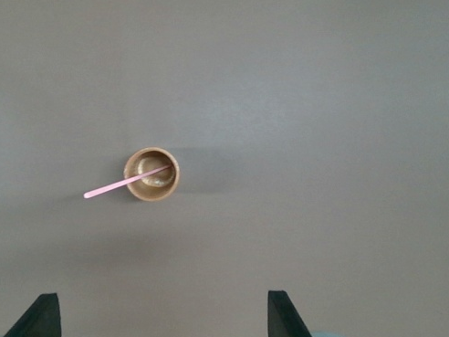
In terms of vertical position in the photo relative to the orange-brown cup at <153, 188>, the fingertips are further down.
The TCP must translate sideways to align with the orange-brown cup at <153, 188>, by 4.3 centimetres left.
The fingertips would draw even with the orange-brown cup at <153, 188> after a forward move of 44.0 centimetres.
